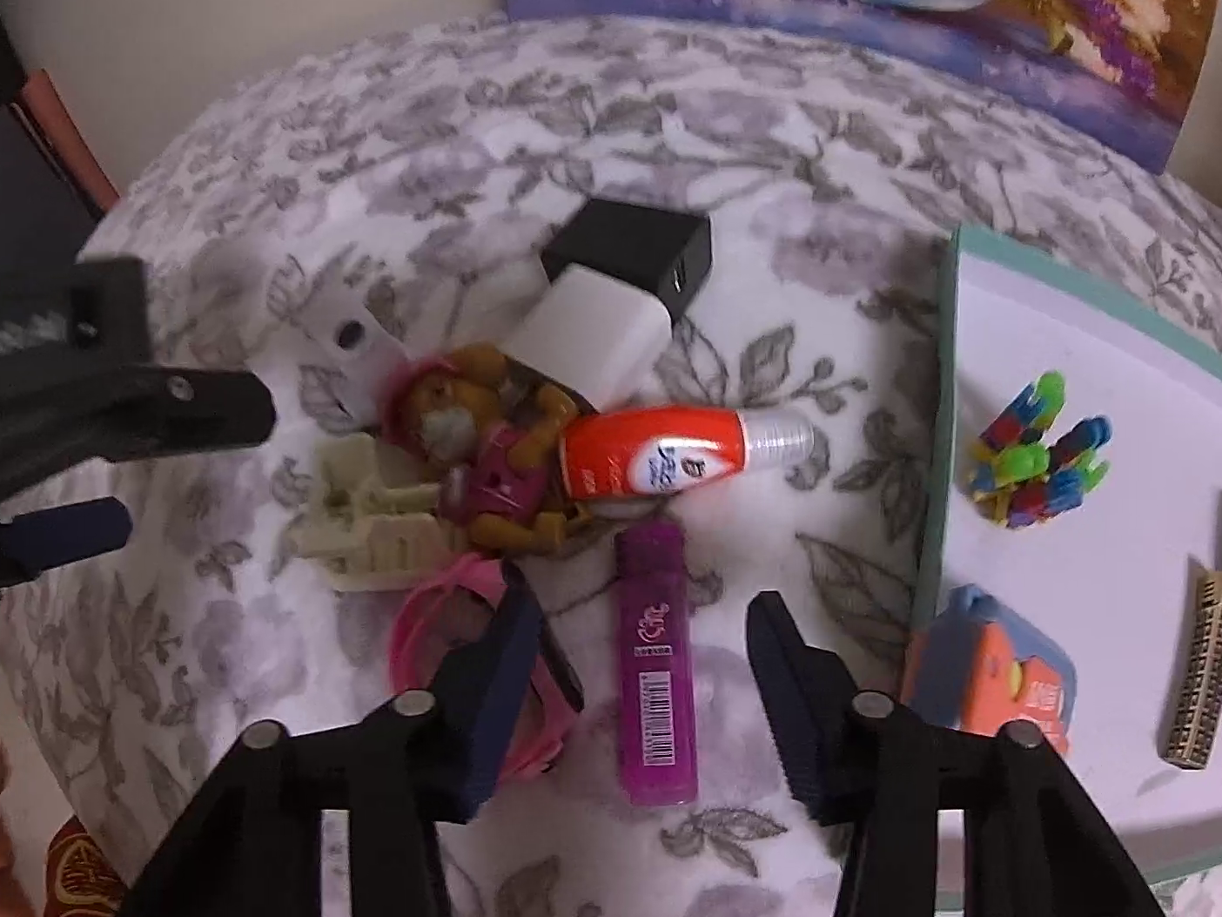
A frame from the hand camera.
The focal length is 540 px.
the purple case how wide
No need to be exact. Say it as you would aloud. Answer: Two centimetres.
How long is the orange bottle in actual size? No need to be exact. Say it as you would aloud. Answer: Eight centimetres.
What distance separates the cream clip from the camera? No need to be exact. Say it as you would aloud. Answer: Thirteen centimetres.
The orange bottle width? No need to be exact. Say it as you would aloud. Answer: Two centimetres.
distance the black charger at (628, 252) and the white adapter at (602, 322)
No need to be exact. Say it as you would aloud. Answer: Three centimetres.
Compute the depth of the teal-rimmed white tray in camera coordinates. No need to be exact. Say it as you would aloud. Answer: Fourteen centimetres.
